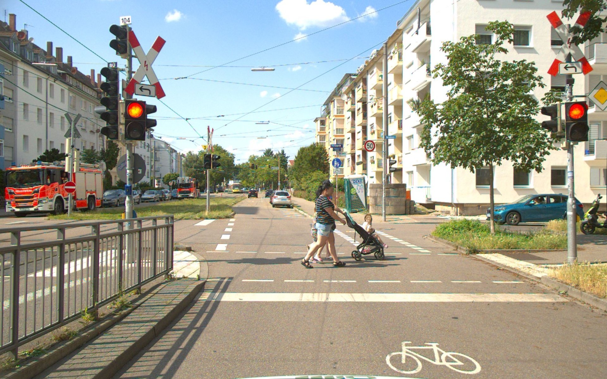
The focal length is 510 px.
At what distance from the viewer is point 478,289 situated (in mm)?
7673

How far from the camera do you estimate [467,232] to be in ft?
47.8

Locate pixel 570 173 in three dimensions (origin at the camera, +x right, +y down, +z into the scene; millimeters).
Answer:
(16364, -776, 31912)

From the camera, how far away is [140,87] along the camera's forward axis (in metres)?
10.1

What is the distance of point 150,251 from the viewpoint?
709 centimetres

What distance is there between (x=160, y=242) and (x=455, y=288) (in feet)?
14.8

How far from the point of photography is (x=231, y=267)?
32.2 feet

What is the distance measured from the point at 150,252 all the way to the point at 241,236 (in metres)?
9.30

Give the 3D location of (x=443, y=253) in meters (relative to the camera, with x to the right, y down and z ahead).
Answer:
(3.25, 1.54, 12.31)

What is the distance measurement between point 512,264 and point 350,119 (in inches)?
2395

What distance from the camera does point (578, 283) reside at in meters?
7.49

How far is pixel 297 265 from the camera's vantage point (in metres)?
10.1

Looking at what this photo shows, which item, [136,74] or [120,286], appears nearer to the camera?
[120,286]

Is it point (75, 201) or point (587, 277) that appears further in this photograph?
point (75, 201)

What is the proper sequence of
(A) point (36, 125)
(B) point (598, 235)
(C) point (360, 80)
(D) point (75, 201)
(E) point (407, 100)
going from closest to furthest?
1. (B) point (598, 235)
2. (D) point (75, 201)
3. (E) point (407, 100)
4. (A) point (36, 125)
5. (C) point (360, 80)

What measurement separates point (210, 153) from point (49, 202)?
10.4 meters

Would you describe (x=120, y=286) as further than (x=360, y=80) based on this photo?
No

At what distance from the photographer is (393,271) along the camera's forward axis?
9.29 meters

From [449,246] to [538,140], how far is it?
4.17m

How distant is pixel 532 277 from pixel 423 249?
4442mm

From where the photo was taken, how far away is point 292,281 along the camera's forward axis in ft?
27.1

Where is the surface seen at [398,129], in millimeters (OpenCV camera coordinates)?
(7672, -4666, 43361)

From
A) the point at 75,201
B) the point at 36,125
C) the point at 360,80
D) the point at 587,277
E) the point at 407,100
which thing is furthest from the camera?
the point at 360,80
